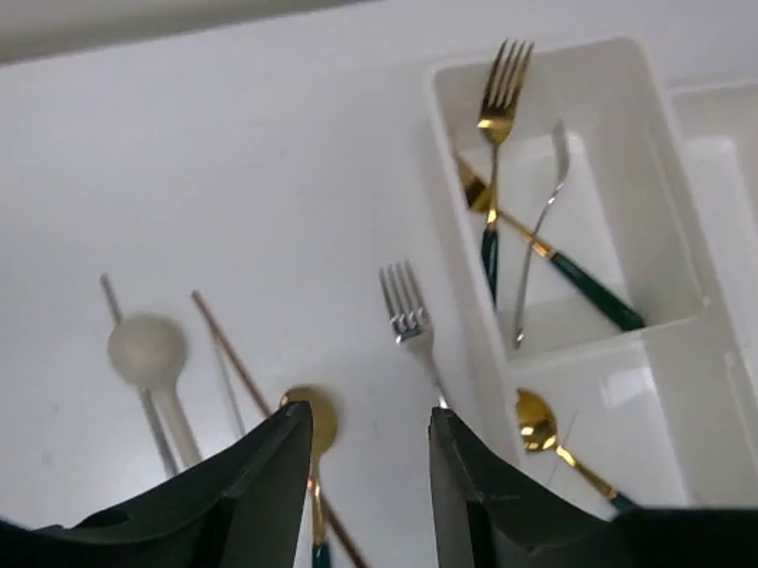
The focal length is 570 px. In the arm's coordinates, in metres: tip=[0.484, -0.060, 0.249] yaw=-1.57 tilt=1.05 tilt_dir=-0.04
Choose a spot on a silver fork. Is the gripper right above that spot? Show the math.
Silver fork: pixel (410, 322)
Going straight down, the gripper lands at: (354, 436)
Error right in the picture: about 0.037 m
Error up in the picture: about 0.078 m
Picture right, in the arm's axes = (cos(yaw), sin(yaw)) = (cos(-1.57), sin(-1.57)) = (0.001, -1.000)
Picture up, in the arm's axes = (-sin(yaw), cos(yaw)) = (1.000, 0.001)
Move = error right * picture right + error up * picture up = 0.037 * (0.001, -1.000) + 0.078 * (1.000, 0.001) = (0.078, -0.037) m
New position = tip + move = (0.484, -0.060) + (0.078, -0.037) = (0.562, -0.097) m
Length of the move = sqrt(0.078^2 + (-0.037)^2) = 0.086 m
Lined up (within 0.02 m)? 0.086 >= 0.02, so no
